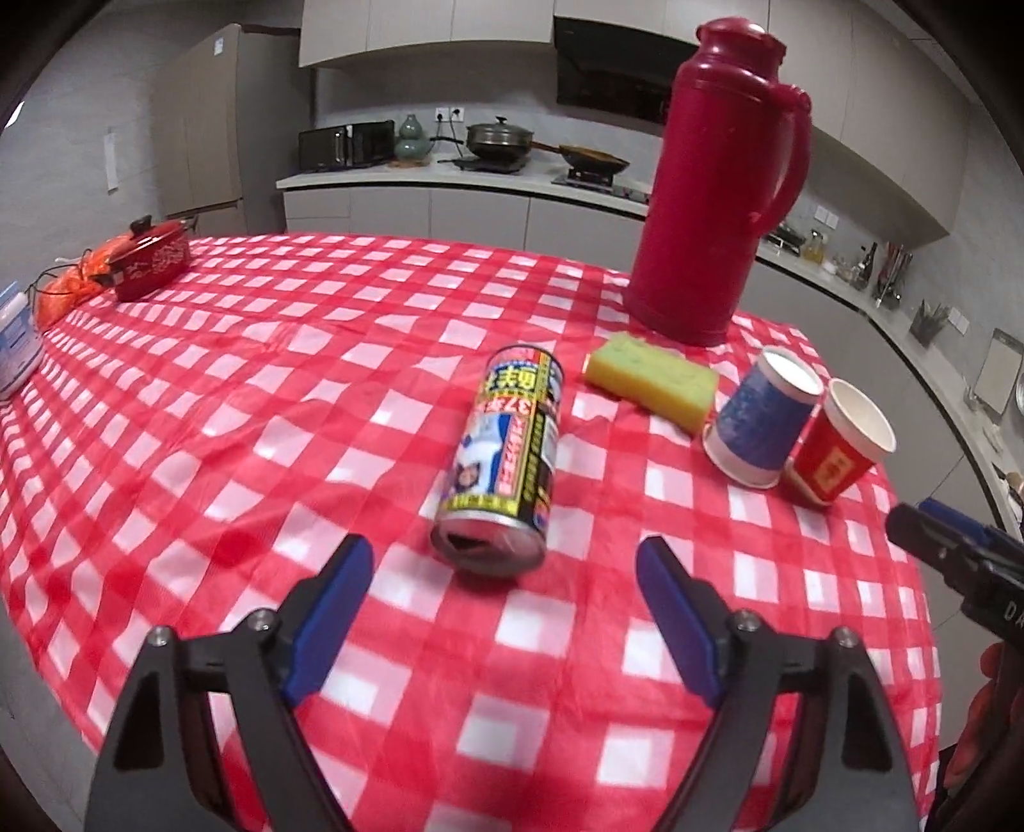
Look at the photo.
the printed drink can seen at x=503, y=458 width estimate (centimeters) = 4.8
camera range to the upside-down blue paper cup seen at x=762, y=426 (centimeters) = 21.2
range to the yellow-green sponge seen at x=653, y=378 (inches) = 10.9
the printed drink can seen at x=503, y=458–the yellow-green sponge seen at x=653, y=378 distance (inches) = 6.5
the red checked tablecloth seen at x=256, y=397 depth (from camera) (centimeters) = 25.5
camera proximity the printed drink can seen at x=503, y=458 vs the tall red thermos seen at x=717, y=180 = printed drink can
